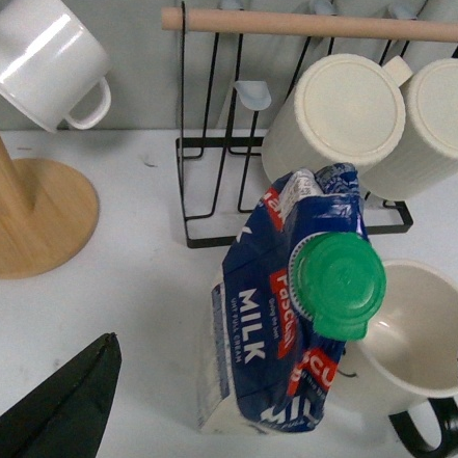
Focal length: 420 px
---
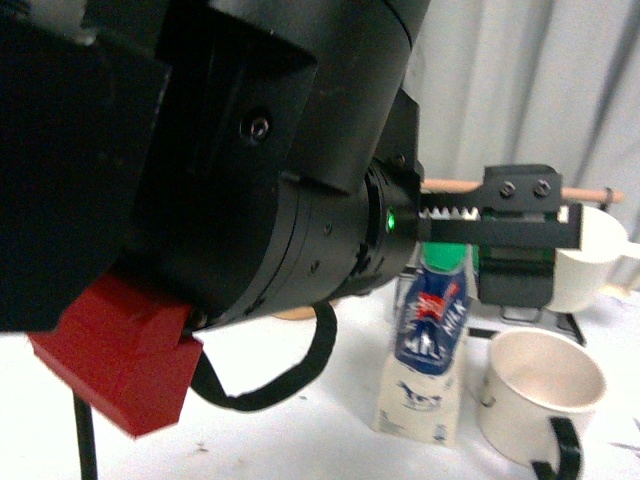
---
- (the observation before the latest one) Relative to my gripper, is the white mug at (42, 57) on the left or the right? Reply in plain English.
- Should be left.
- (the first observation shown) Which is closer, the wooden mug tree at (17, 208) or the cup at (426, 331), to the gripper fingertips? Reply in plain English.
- The cup is the closer one.
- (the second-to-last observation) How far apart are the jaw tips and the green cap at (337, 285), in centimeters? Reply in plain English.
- 4.4 centimeters.
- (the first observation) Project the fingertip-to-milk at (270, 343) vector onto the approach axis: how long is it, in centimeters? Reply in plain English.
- Around 6.6 centimeters forward.
